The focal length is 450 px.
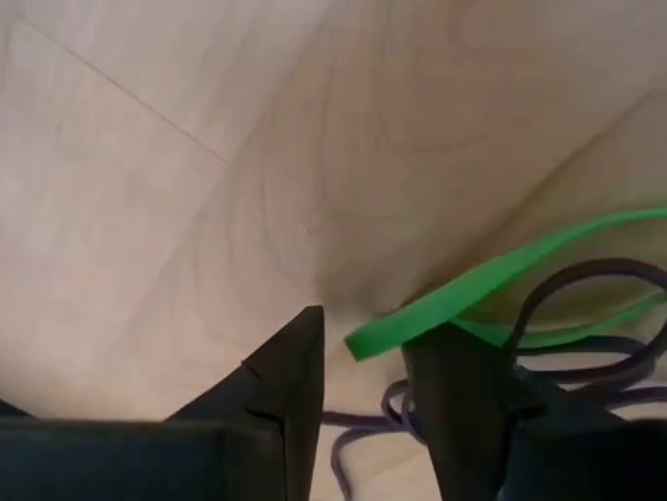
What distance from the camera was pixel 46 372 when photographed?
146mm

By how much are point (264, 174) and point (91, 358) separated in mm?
92

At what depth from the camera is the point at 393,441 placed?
5.26 inches

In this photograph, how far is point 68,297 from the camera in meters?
0.121

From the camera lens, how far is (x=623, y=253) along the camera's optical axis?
84 millimetres

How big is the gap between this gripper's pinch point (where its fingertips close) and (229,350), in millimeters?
39

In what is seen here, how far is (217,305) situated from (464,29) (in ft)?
0.265

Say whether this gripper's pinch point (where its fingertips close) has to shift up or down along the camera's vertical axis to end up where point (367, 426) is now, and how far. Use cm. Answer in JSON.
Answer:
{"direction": "down", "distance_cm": 3.1}

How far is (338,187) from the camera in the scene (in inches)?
3.41

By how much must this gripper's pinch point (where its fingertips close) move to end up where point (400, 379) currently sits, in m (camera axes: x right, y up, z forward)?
(0.009, -0.013, 0.007)

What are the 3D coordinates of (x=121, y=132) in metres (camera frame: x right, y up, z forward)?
(-0.042, 0.023, 0.088)

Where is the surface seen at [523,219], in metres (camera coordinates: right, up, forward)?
(0.035, 0.006, 0.083)

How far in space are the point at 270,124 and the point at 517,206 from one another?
4.7 cm

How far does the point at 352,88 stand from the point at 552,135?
34 millimetres

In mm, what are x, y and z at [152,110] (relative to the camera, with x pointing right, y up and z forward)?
(-34, 26, 84)

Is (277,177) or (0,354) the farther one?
(0,354)

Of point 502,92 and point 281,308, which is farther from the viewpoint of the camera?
point 281,308

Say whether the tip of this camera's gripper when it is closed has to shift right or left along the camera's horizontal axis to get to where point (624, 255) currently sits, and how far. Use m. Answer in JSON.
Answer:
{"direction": "right", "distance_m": 0.046}

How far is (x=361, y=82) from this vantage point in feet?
0.244

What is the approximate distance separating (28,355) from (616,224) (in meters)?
0.165

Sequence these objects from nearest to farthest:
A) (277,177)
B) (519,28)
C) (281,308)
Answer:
(519,28), (277,177), (281,308)

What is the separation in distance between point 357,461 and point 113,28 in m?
0.134

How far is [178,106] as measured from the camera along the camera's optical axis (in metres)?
0.082

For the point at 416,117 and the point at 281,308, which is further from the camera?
the point at 281,308

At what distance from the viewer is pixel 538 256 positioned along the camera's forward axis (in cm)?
8.6

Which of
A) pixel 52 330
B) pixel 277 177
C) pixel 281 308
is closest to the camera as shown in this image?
pixel 277 177

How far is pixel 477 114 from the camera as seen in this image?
74 millimetres
